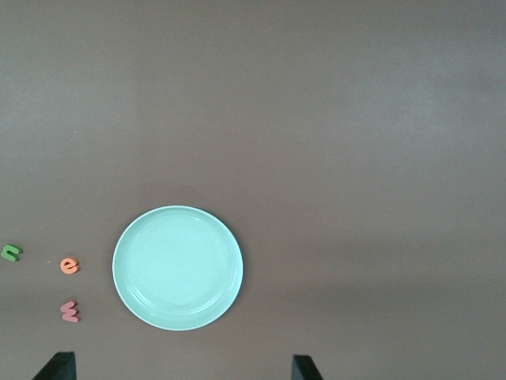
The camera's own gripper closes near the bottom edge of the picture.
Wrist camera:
- Camera distance of the round mint-green plate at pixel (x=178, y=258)? (in meters)
- ~0.577m
- Align with the round mint-green plate: left or right?
- Left
